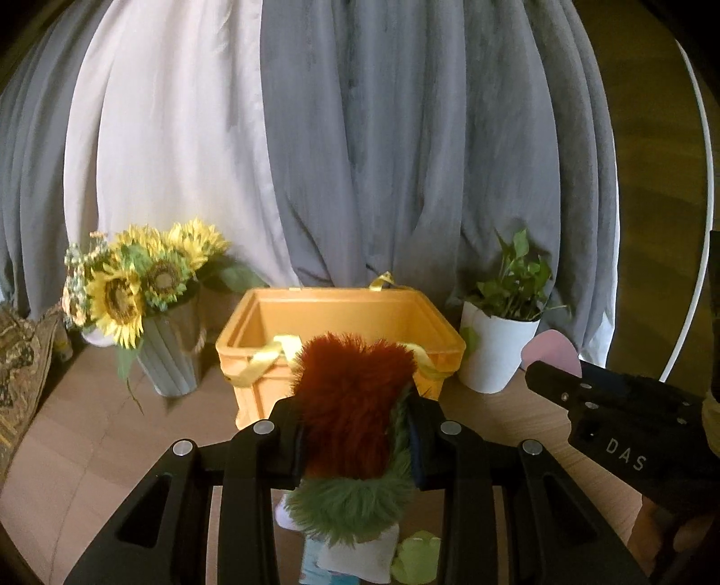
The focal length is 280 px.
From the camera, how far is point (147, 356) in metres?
0.312

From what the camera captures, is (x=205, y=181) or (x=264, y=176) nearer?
(x=205, y=181)

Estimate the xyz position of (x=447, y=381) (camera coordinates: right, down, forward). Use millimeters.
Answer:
(164, 137, 473)

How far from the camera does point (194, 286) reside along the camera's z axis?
0.354 meters

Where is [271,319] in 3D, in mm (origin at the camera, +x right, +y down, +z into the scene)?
(-143, 22, 445)

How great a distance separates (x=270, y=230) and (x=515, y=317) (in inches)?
18.02

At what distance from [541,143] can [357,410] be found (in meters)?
0.507

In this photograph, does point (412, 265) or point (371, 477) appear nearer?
point (371, 477)

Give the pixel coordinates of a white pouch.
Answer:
(360, 558)

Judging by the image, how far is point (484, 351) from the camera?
0.401 metres

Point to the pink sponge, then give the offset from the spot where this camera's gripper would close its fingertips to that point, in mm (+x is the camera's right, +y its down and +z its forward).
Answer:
[553, 351], offset (132, -4, 19)

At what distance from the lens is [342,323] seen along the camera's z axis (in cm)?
46.5

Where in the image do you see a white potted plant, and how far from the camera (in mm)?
(500,333), 374 mm

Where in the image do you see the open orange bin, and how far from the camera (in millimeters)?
(252,324), 383 millimeters

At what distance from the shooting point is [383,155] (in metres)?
0.401

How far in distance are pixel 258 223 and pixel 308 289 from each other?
144 millimetres

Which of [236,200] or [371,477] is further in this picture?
[236,200]

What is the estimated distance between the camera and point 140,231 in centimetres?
27.8

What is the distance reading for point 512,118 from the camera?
33.9 cm

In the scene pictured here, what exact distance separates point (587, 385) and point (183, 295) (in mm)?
429

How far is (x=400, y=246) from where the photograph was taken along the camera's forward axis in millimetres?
484
